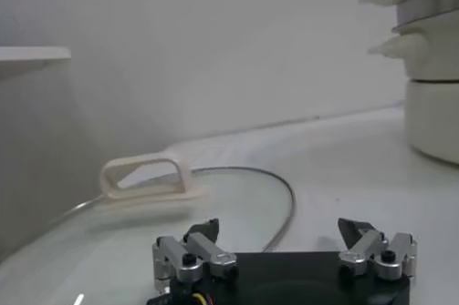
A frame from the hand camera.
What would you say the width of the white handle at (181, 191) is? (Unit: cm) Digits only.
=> 4.0
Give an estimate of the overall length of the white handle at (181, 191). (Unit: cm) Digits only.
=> 8.8
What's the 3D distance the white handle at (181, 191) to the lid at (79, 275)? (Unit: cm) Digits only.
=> 10.5
